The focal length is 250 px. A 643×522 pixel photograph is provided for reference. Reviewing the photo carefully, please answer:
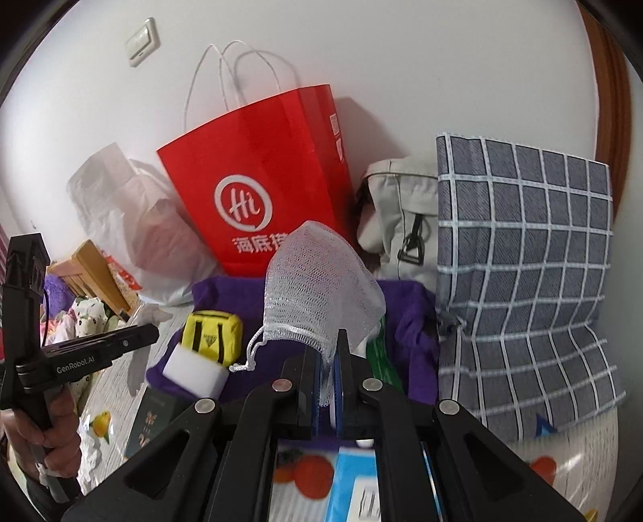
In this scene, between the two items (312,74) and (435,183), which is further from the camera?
(312,74)

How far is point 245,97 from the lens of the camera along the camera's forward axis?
0.978ft

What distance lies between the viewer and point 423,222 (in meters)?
0.266

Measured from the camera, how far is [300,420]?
0.213 ft

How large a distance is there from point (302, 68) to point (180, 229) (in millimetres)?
332

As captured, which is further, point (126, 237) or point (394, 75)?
point (126, 237)

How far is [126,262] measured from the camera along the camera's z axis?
0.304 m

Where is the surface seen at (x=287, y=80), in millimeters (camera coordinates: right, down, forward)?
(-57, -279, 274)

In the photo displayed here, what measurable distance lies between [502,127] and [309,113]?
11.31 inches

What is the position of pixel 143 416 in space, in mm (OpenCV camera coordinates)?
(-221, 173, 199)

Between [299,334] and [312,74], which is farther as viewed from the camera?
[312,74]

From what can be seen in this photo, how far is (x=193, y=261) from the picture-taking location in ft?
1.287

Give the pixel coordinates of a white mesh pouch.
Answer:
[321,276]

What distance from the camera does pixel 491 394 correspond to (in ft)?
0.608

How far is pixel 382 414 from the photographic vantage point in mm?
62

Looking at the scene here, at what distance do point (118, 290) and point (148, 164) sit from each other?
0.637 meters

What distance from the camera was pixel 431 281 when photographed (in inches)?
11.31

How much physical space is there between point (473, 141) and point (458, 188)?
5.3 centimetres
